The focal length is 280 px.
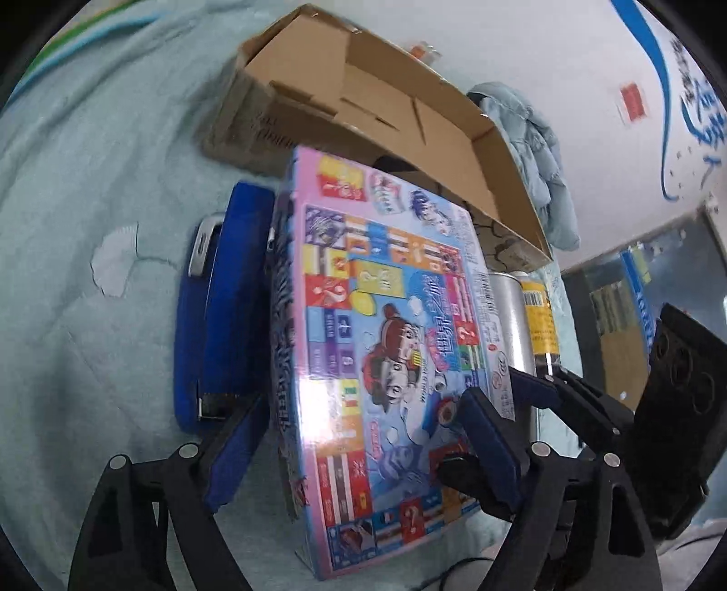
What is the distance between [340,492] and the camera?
84mm

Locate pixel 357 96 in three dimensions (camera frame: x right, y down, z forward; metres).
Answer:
(-0.008, -0.328, 0.325)

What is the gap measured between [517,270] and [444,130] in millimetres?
312

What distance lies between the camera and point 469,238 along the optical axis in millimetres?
154

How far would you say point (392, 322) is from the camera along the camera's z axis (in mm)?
109

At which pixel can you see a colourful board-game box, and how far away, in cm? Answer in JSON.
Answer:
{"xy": [386, 345], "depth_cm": 10.6}

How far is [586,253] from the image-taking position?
6.182ft

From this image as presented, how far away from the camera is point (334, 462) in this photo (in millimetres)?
86

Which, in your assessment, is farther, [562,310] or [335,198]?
[562,310]

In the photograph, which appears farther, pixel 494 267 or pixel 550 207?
pixel 550 207

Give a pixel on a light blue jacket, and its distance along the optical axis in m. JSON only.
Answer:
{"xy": [536, 150], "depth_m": 0.544}

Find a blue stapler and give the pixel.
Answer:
(218, 309)

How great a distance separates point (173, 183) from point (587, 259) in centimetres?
293.9

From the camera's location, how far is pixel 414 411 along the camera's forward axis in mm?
106

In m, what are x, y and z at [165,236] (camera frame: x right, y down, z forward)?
(-0.134, -0.054, 0.150)

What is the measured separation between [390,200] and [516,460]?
0.120 meters

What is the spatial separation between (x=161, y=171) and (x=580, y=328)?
2.929 metres

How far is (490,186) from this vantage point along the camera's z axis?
1.607 feet

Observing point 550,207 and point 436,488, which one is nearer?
point 436,488

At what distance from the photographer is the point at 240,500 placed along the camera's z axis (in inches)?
4.89
